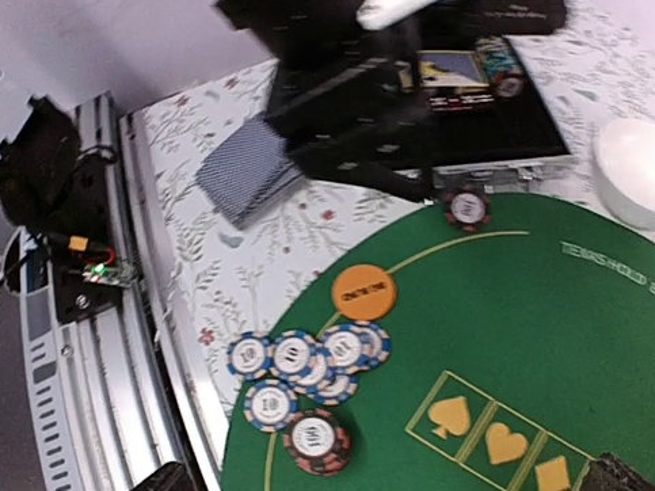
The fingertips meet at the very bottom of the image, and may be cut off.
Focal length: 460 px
Can you tell how far the orange disc is from the camera (meters)? Reply in plain English. It's 0.366 metres away.
left or right of the gripper, the orange disc? Reply in plain English. Left, judging by the image.
